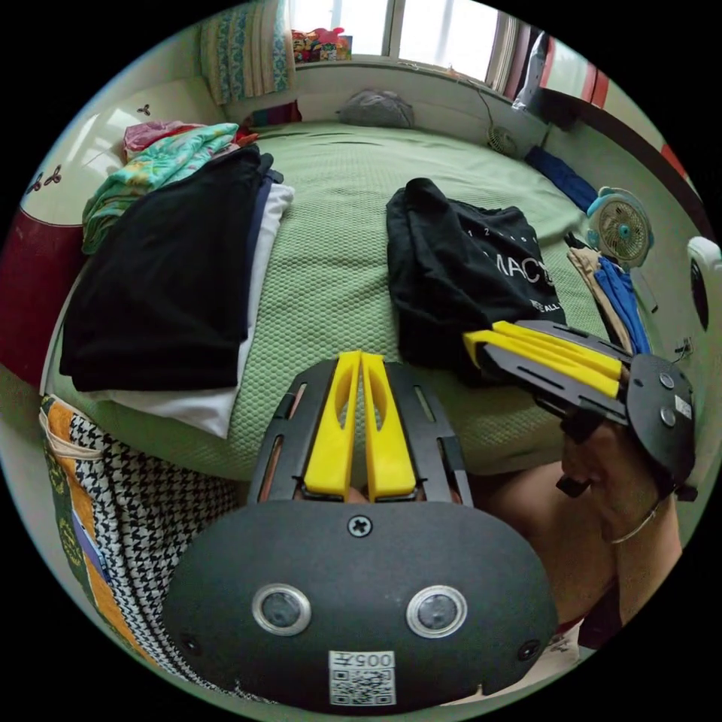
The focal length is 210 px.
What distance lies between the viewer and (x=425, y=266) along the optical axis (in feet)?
0.738

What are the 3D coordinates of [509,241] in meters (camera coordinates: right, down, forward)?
(0.229, -0.197, 0.253)

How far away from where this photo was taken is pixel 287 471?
0.065 m

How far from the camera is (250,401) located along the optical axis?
0.199 m

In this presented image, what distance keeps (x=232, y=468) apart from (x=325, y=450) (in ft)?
0.701

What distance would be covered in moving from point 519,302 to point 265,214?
1.190ft

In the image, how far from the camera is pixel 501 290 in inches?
8.95

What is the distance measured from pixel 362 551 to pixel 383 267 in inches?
11.01

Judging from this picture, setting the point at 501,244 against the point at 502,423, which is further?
the point at 501,244

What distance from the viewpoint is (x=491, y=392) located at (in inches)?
8.37

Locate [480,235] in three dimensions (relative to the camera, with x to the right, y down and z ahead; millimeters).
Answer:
(181, -205, 266)

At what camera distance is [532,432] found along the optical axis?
0.210 m

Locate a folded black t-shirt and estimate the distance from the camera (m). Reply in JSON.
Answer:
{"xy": [458, 271], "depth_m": 0.233}

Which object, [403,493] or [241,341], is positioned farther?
[241,341]

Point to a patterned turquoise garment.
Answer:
(151, 162)

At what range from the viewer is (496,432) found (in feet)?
0.681

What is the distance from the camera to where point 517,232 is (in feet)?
0.880

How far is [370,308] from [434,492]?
0.212 m

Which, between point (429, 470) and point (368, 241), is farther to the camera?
point (368, 241)
